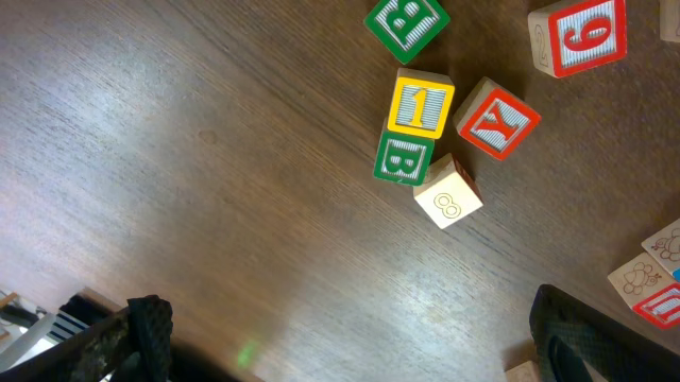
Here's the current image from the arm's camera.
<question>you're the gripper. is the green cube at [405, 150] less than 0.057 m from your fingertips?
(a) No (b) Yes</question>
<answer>a</answer>
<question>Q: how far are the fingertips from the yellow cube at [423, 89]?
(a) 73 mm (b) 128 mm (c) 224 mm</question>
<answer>b</answer>
